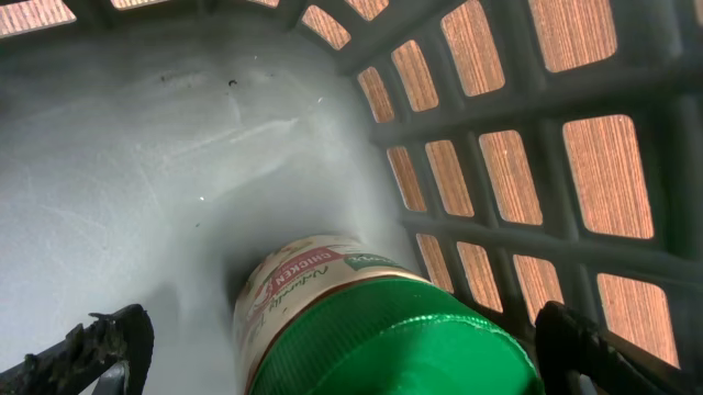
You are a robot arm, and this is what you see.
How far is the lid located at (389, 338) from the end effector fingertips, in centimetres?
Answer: 2.1 centimetres
